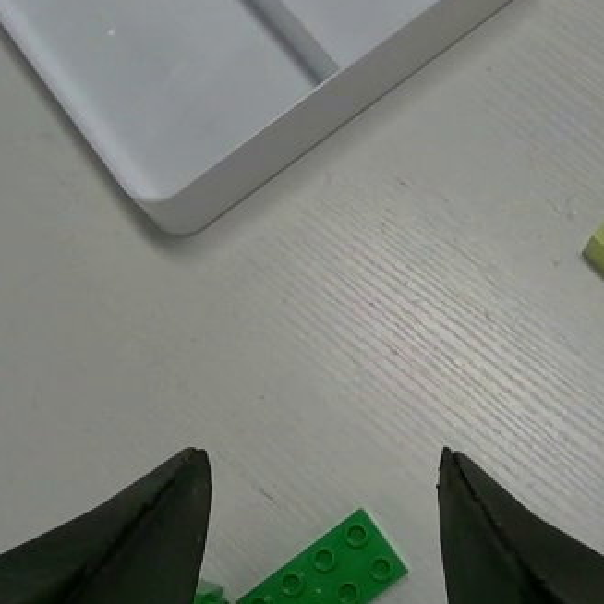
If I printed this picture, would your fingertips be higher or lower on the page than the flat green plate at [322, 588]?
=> higher
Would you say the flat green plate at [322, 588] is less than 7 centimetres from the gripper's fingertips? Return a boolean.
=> false
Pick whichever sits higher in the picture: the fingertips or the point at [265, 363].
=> the point at [265, 363]
